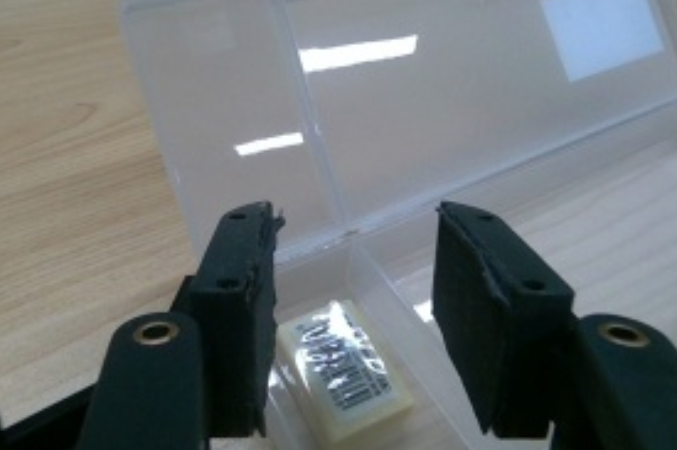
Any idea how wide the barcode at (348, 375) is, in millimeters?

About 16 millimeters

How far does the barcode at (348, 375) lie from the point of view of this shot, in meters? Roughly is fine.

About 0.13 meters

